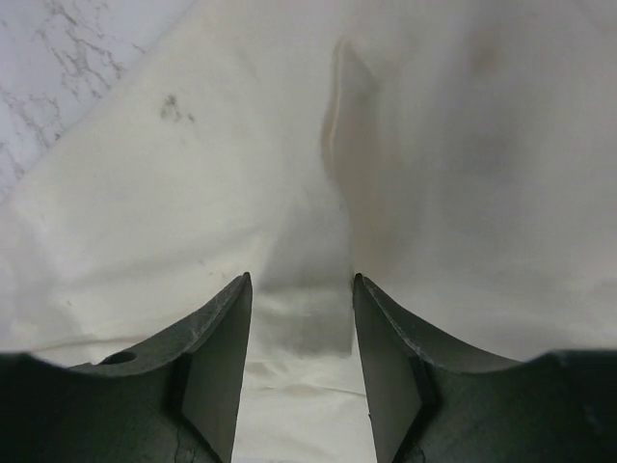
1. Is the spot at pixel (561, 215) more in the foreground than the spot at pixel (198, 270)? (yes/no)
Yes
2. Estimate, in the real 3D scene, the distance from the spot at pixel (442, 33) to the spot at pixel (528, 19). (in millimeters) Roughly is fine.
26 millimetres
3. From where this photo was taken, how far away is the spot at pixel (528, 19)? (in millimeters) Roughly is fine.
118 millimetres
